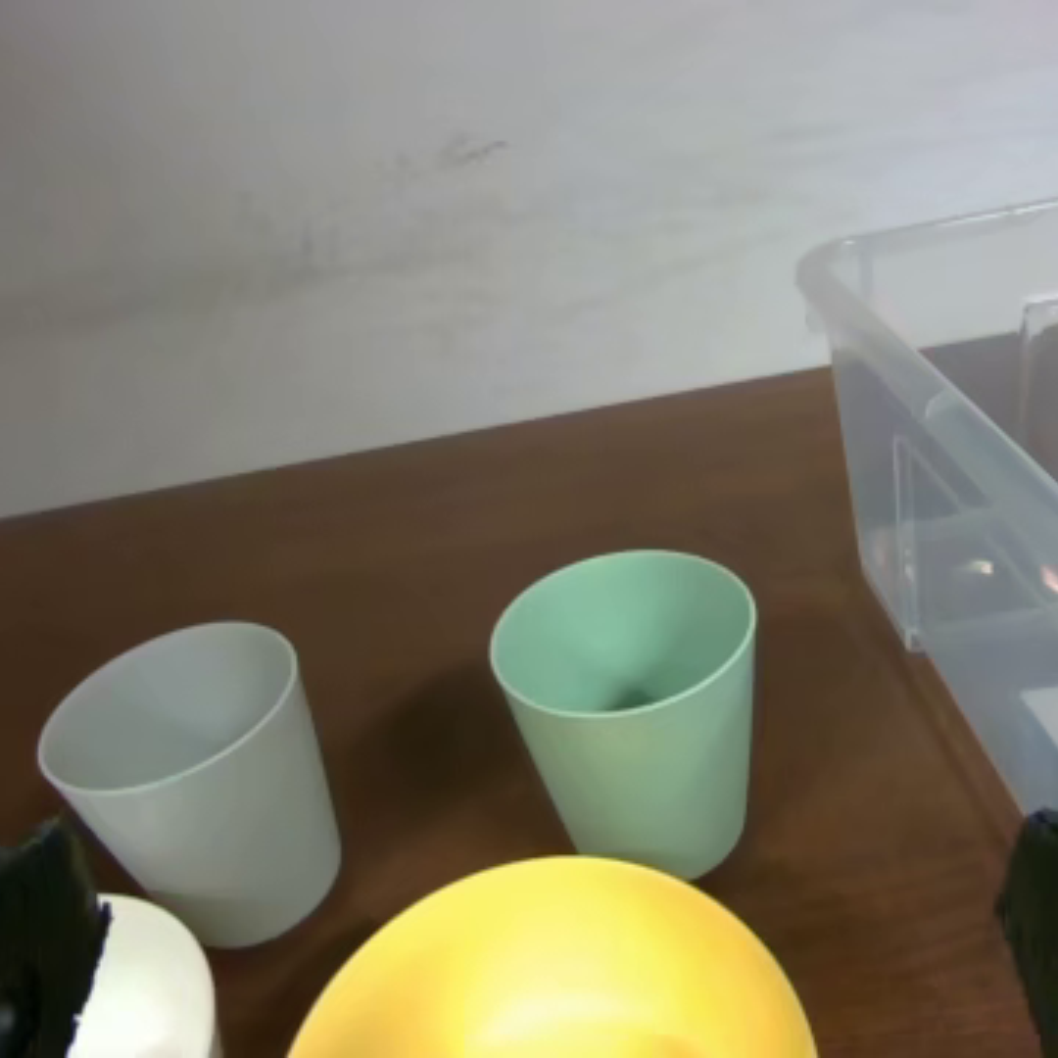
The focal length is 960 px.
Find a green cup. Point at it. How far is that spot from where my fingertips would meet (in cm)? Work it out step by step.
Where the fingertips would meet: at (551, 868), depth: about 9.5 cm
Green cup: at (627, 633), depth: about 32.1 cm
Forward = object depth - fingertip depth = 32.1 - 9.5 = 22.6 cm
Right of the fingertips: about 2.3 cm
Down from the fingertips: about 0.0 cm
Distance = sqrt(forward^2 + right^2 + down^2) = sqrt(22.6^2 + 2.3^2 + 0.0^2) = 22.7 cm
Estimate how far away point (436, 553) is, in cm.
50.4
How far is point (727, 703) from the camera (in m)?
0.258
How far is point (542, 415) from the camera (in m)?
0.633
